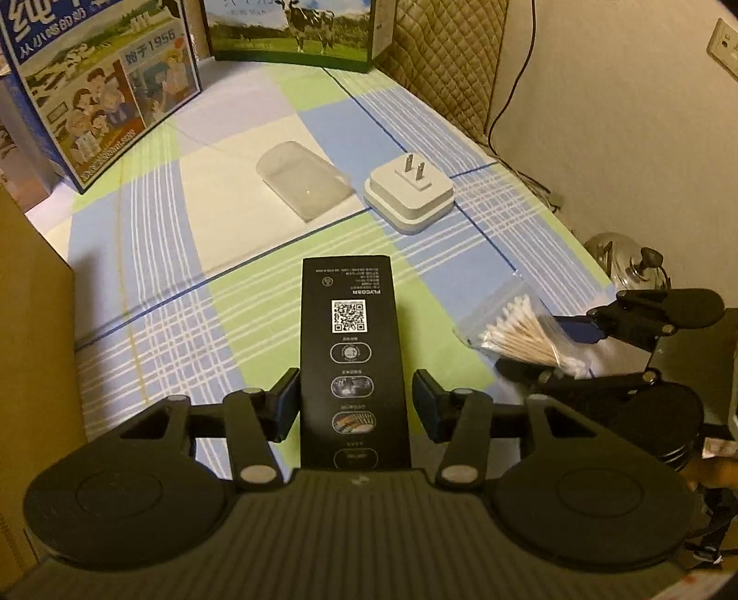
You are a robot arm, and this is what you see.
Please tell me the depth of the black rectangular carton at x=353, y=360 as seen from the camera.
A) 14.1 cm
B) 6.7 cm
A
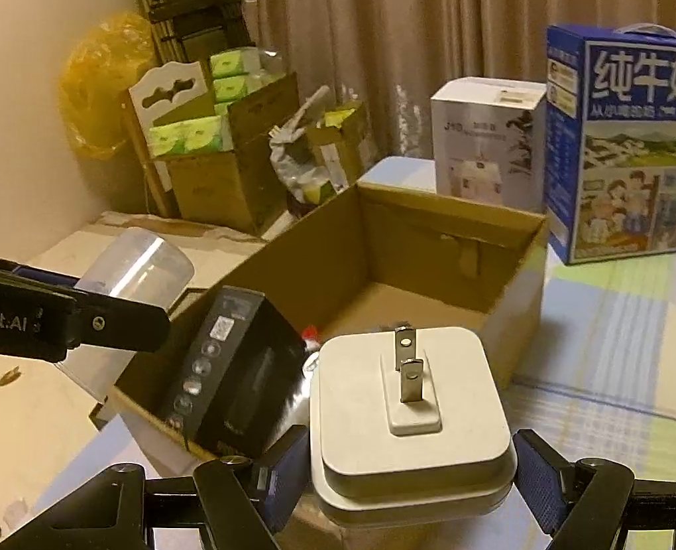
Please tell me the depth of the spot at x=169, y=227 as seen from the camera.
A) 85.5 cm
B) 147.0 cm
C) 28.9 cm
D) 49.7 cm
B
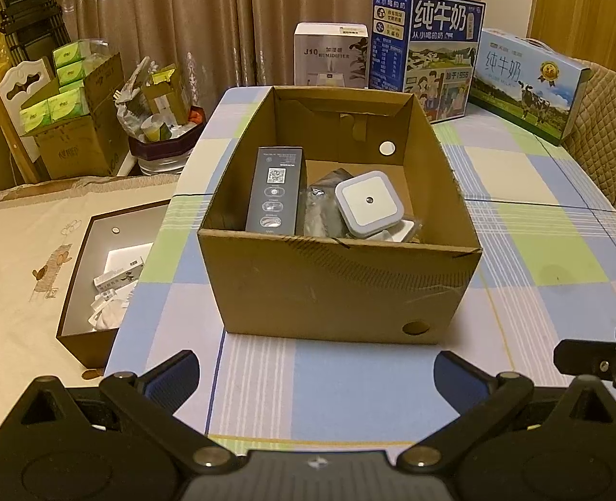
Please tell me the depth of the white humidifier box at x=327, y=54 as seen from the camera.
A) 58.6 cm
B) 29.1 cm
A
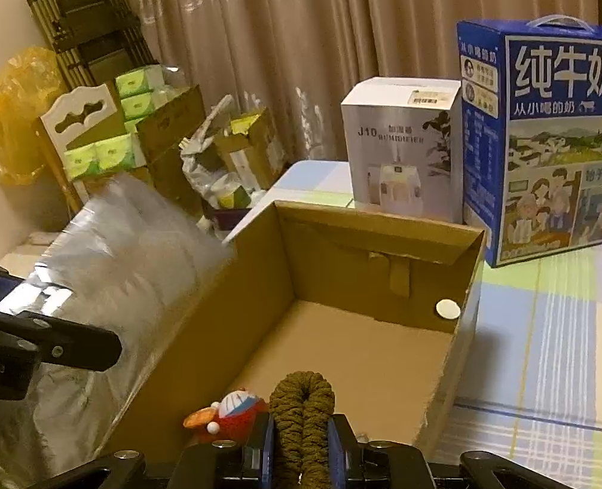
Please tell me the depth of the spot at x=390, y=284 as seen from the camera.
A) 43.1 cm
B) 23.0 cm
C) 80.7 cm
A
